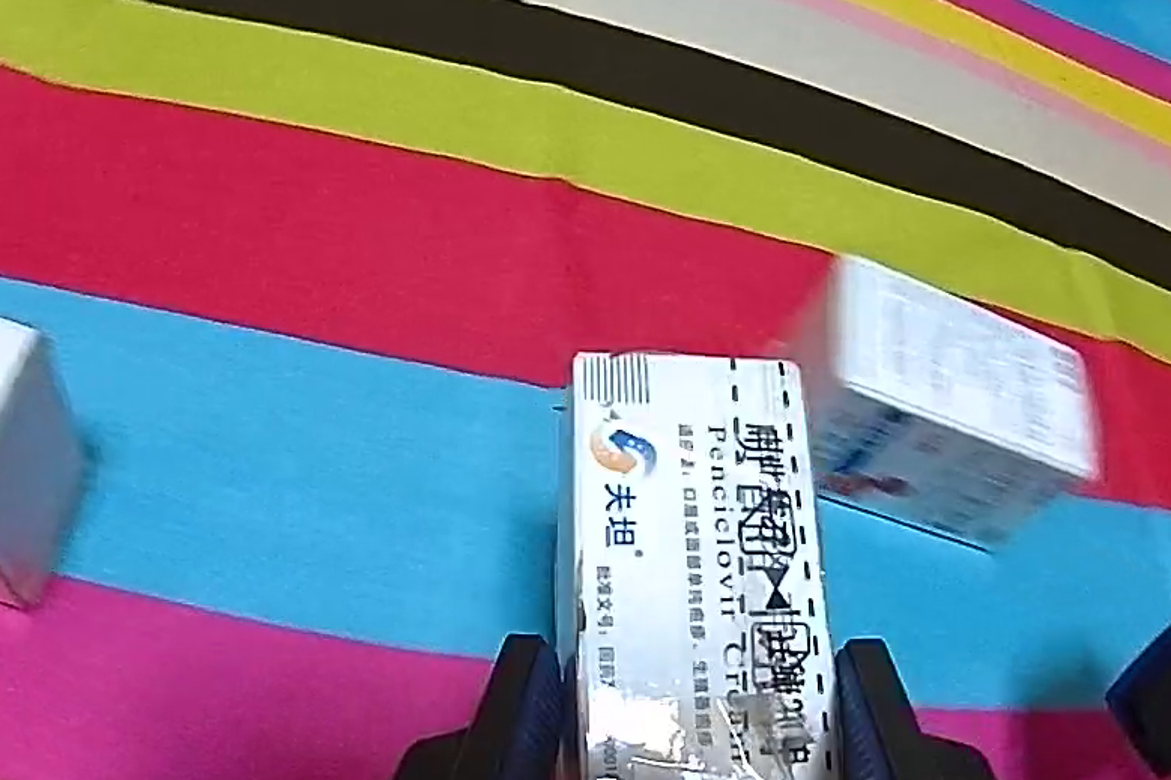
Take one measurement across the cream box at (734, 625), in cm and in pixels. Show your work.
True size: about 3.2 cm
Edges: (574, 625), (829, 625)
Size in the image = 829 - 574 = 255 px
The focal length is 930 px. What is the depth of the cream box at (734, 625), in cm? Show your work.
Distance from the camera = focal length * true size / size in the image = 930 * 3.2 / 255 = 11.7 cm
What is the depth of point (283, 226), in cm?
20.0
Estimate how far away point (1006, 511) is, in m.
0.21
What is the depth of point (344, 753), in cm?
14.8
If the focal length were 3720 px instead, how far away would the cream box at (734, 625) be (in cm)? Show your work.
Distance from the camera = focal length * true size / size in the image = 3720 * 3.2 / 255 = 46.7 cm
